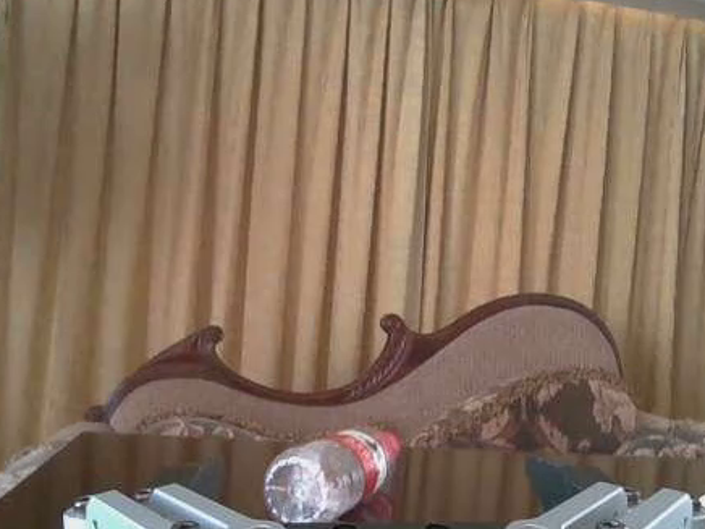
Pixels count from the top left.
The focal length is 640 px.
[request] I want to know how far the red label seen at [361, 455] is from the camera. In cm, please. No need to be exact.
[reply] 51 cm
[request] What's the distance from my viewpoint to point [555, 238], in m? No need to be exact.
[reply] 2.75 m
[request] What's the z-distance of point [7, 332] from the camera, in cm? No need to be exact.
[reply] 228 cm
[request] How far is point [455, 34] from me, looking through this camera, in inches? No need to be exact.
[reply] 106 in
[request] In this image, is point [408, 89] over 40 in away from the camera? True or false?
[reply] true
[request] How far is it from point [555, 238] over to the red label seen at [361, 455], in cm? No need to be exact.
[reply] 241 cm
